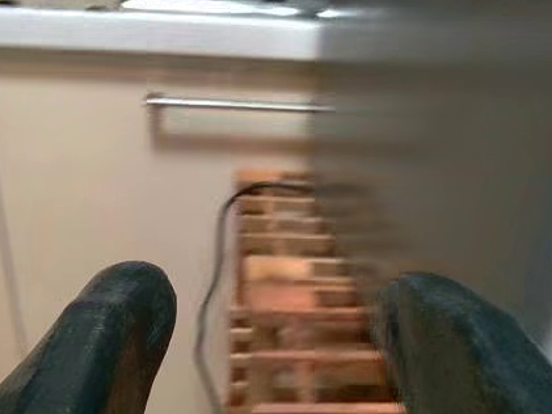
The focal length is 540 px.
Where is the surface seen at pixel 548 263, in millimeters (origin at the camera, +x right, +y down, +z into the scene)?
(94, 20, 188)

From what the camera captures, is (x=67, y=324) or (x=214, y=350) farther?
(x=214, y=350)

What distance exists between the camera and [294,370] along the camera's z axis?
0.32 m

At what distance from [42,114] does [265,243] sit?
11.39 inches

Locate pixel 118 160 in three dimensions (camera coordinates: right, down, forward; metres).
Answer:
(-0.174, -0.051, 0.577)

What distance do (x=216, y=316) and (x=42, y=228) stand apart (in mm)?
242

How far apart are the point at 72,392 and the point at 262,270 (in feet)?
1.13

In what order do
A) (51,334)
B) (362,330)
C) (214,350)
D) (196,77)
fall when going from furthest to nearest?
1. (214,350)
2. (196,77)
3. (362,330)
4. (51,334)

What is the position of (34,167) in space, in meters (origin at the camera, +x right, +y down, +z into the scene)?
(-0.269, -0.044, 0.574)

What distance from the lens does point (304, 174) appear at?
0.58 metres

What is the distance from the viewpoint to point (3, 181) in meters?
0.58

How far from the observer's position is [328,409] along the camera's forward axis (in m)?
0.28

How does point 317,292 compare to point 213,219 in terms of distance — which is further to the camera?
point 213,219

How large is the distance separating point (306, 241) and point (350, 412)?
0.626ft

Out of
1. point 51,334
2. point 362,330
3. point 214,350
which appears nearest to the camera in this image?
point 51,334

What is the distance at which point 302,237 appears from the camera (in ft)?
1.50

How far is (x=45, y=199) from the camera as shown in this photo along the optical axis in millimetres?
590

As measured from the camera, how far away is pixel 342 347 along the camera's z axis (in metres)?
0.33

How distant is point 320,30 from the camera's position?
530 mm

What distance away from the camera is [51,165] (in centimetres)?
57.4

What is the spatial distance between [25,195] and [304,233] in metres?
0.33

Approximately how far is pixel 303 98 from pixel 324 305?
27.2cm
